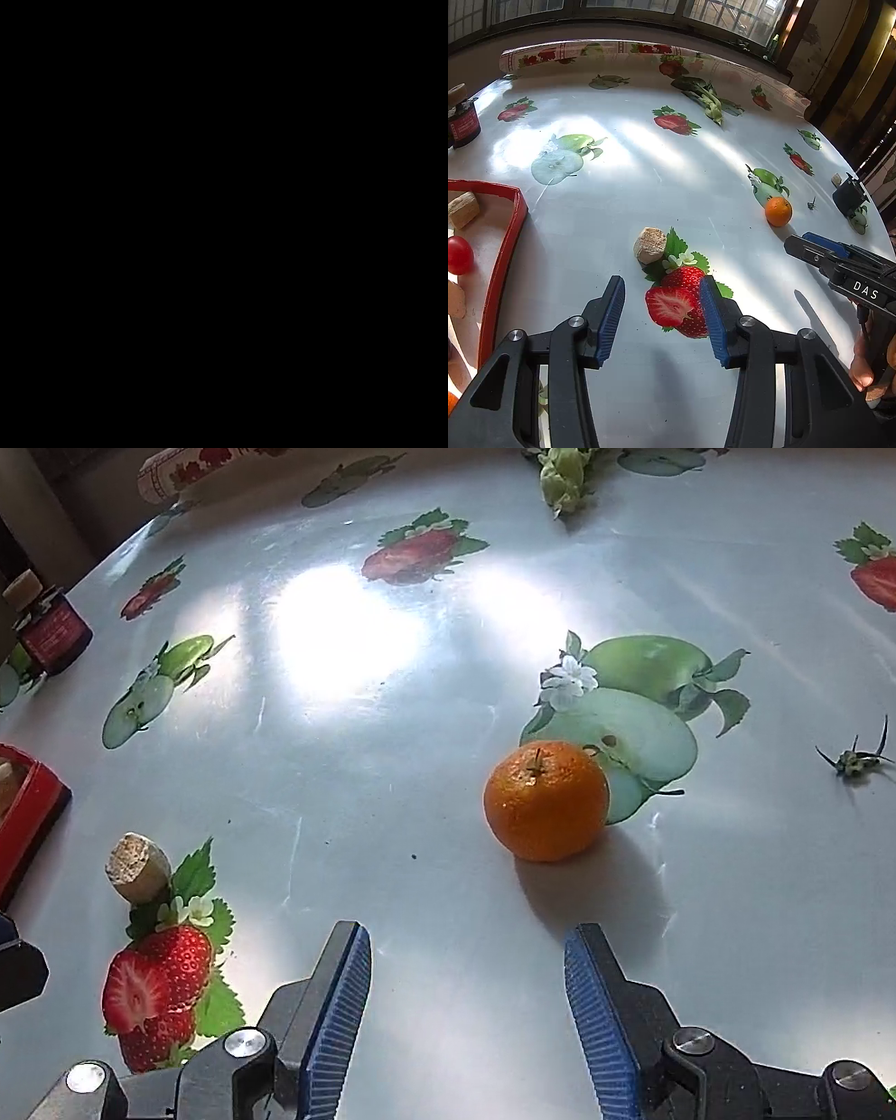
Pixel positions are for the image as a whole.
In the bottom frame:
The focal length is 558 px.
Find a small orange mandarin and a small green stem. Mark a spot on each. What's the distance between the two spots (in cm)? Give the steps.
Small orange mandarin: pixel (545, 802), depth ≈ 14.8 cm
Small green stem: pixel (856, 759), depth ≈ 15.3 cm
Gap across the image ≈ 11.1 cm
Depth gap = 15.3 - 14.8 = 0.5 cm
Total distance = √(gap across the image² + depth gap²) = √(11.1² + 0.5²) = 11.1 cm
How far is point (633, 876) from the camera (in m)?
0.156
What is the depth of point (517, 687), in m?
0.212
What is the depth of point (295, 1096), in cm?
7.0
